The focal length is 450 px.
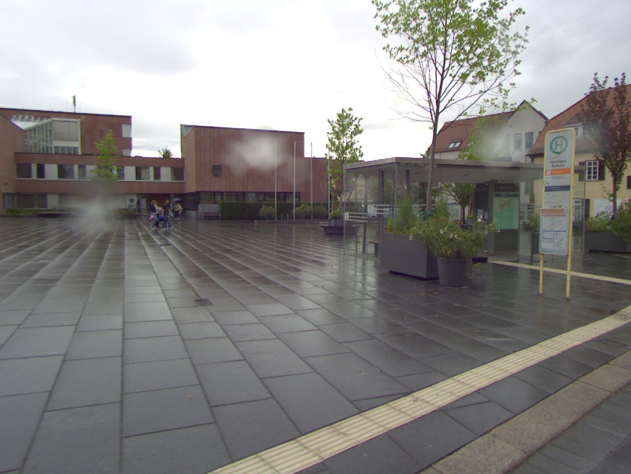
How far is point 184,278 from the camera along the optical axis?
29.0ft

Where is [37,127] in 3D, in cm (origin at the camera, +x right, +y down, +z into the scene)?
(-3784, -1427, 6056)

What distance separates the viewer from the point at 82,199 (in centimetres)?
5152

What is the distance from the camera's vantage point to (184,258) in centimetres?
1211

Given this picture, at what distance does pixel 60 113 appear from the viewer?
58.9 meters

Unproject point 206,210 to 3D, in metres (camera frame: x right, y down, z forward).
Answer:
(-11.08, -2.57, 45.70)

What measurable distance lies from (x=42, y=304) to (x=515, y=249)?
14.0 m

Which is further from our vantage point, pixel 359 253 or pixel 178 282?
pixel 359 253

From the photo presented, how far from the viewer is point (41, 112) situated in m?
58.1

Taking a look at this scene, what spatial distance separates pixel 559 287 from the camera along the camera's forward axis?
871 cm

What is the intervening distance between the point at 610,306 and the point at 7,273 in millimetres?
10861

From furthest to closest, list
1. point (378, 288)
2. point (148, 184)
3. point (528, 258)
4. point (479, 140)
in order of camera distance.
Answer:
point (148, 184) > point (479, 140) > point (528, 258) > point (378, 288)

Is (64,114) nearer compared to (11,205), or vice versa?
(11,205)

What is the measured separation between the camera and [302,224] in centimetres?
3980

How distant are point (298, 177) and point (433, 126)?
41582mm

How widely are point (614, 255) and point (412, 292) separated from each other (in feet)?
41.3

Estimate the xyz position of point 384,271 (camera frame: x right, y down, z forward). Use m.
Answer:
(1.60, 0.77, 10.32)

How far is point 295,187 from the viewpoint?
51.2m

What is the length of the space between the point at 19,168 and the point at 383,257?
5420 cm

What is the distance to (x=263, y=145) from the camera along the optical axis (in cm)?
4946

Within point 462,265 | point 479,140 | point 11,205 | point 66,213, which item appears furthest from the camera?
point 11,205

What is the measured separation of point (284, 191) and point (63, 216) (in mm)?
22520

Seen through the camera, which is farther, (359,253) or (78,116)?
(78,116)
